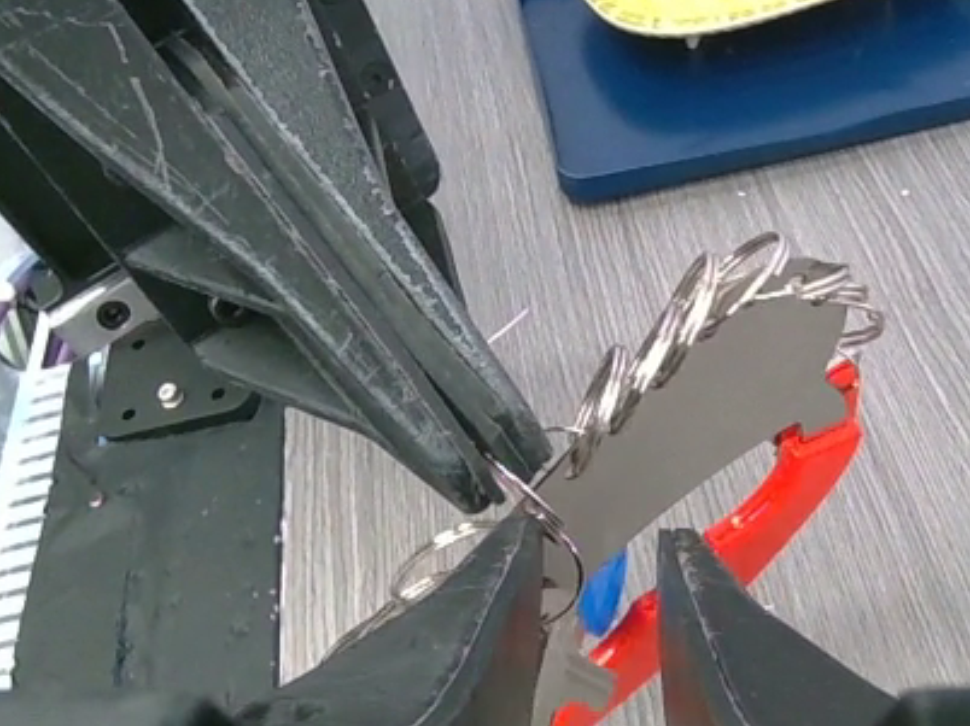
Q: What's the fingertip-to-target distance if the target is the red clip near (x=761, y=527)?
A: ~5.0 centimetres
